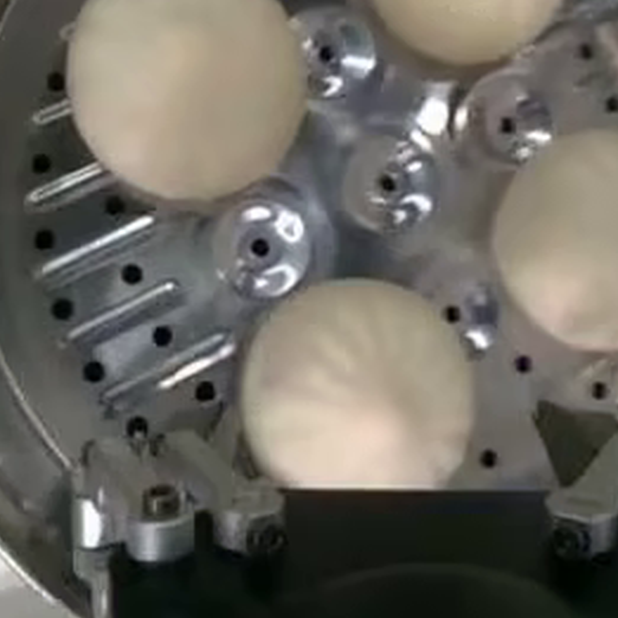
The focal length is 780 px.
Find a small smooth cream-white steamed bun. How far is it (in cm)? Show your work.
Position in the image: (185, 62)
Endpoints: (69, 78), (304, 78)
Apparent size = 304 - 69 = 235 px
Physical size ≈ 6.8 cm
Distance = focal length · physical size / apparent size = 780 · 6.8 / 235 = 22.6 cm
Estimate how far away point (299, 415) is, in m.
0.234
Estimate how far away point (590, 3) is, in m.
0.297
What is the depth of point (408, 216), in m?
0.275
